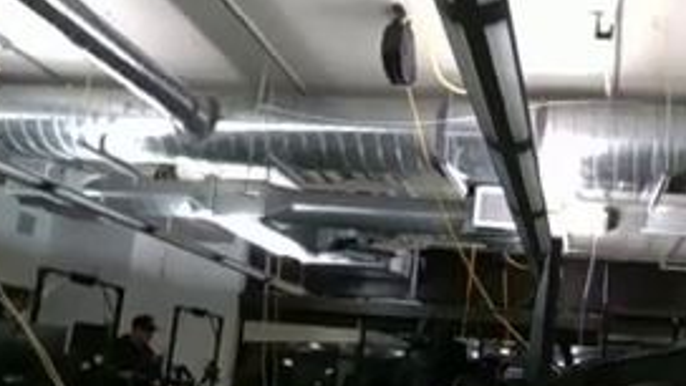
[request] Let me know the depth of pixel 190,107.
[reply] About 4.484 metres.
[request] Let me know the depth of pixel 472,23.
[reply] About 2.234 metres.
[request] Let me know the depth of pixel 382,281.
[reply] About 5.817 metres.
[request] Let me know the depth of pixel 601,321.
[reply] About 4.941 metres.
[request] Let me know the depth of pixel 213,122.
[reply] About 4.595 metres.
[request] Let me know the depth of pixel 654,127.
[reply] About 3.933 metres.
